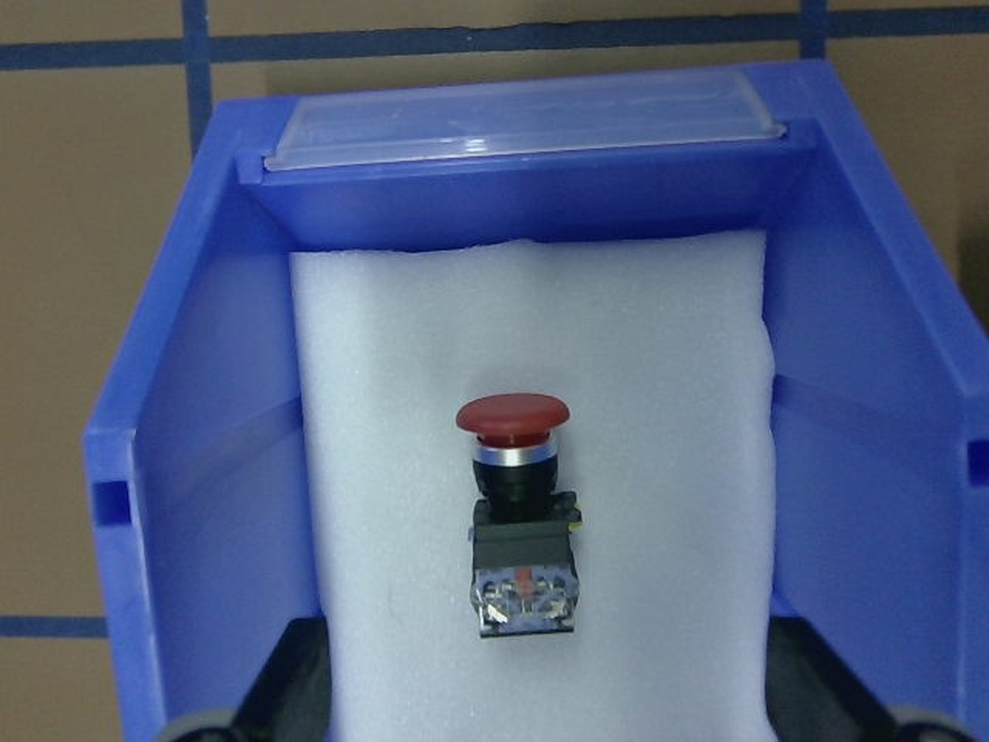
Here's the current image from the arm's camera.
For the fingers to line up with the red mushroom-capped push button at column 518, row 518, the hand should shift 6 mm left.
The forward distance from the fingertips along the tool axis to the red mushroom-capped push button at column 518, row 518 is 80 mm.
